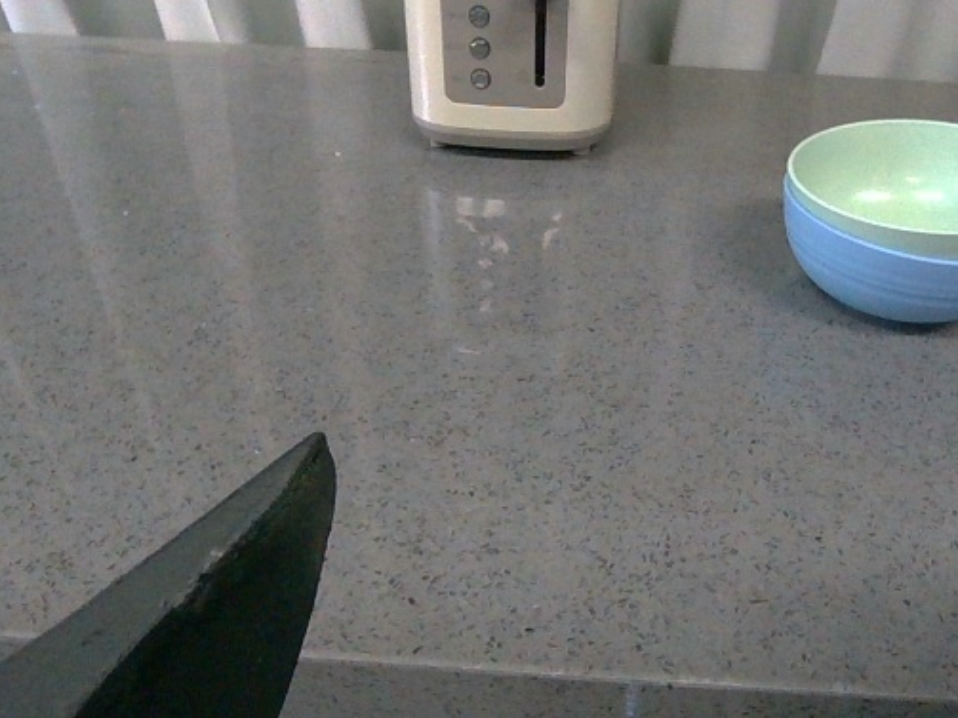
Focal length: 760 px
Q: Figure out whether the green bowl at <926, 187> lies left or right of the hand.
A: Horizontally, the green bowl at <926, 187> is offset from the gripper to the right.
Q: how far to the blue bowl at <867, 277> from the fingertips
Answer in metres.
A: The gap between the jaw tips and the blue bowl at <867, 277> is about 0.293 metres.
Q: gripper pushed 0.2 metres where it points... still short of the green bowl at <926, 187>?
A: Yes.
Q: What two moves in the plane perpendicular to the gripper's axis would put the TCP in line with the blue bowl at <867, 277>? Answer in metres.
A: To center the blue bowl at <867, 277> on the tool axis, the gripper moves 0.132 metres right and 0.101 metres down.
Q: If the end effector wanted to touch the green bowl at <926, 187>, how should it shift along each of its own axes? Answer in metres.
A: The hand-frame displacement from the fingertips to the green bowl at <926, 187> is 0.198 metres right, 0.093 metres down and 0.339 metres forward.
